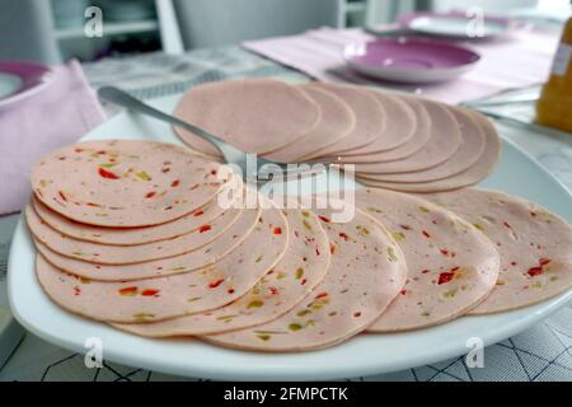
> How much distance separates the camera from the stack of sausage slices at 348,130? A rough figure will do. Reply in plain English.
In camera coordinates, the stack of sausage slices at 348,130 has a depth of 0.45 m.
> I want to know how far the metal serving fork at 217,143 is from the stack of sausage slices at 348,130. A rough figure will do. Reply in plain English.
The 3D distance between the metal serving fork at 217,143 and the stack of sausage slices at 348,130 comes to 0.07 m.
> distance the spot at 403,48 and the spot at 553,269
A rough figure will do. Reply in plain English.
Measured point to point, the spot at 403,48 and the spot at 553,269 are 0.31 m apart.
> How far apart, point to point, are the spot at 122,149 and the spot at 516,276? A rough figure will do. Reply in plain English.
Between the spot at 122,149 and the spot at 516,276, the distance is 0.20 m.
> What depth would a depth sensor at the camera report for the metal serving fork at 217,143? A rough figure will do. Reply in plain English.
The depth of the metal serving fork at 217,143 is 0.44 m.
